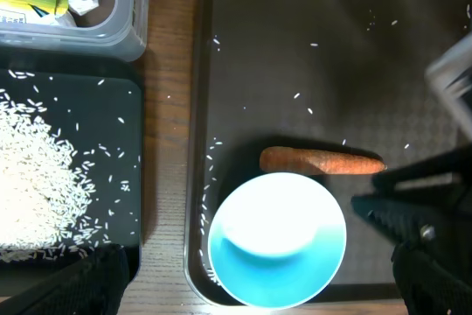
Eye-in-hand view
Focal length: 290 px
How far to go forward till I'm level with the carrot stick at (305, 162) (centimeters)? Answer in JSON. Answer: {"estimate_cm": 17.9}
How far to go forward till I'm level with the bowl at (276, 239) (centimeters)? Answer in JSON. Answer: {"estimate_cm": 14.9}
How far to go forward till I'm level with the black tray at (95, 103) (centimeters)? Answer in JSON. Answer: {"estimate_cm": 17.2}
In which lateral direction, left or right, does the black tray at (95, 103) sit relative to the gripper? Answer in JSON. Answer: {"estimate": "left"}
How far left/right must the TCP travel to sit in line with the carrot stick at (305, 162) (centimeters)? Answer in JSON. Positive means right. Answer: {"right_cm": 4.7}
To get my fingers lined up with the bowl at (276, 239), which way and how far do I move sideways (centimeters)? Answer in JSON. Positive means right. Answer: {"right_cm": 1.9}
